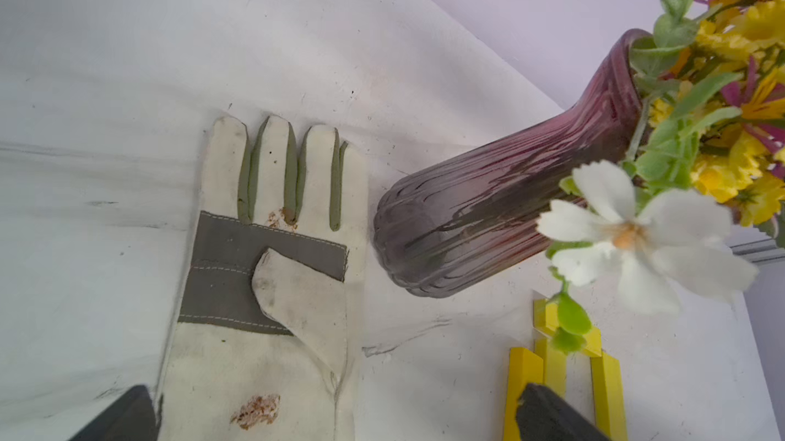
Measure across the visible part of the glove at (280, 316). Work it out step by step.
Actual span ≈ 13.6 cm
Endpoints: (178, 314), (360, 319)
Apparent span = sqrt((360 - 178)^2 + (319 - 314)^2) = 182 px
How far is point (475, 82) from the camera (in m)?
0.498
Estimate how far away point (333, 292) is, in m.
0.295
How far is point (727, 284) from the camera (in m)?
0.091
